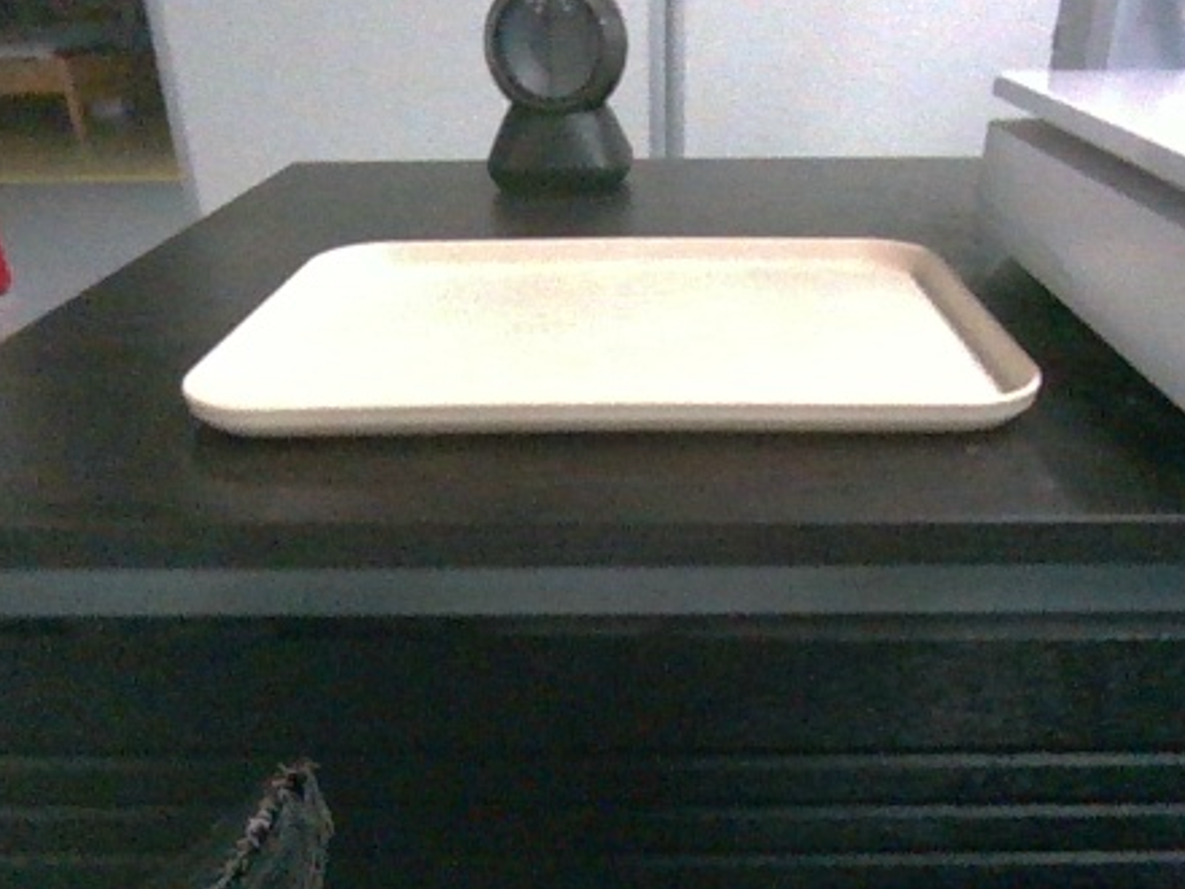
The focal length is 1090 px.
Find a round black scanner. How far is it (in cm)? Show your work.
Position in the image: (556, 76)
Opposite edges: (492, 81), (619, 76)
Apparent size = sqrt((619 - 492)**2 + (81 - 76)**2) = 127 px
Real size ~ 8.6 cm
Depth = focal length * real size / apparent size = 1090 * 8.6 / 127 = 73.8 cm
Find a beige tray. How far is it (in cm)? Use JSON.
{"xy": [618, 335], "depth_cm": 46.3}
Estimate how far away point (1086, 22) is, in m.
0.646
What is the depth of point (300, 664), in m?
0.345
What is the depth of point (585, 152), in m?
0.725
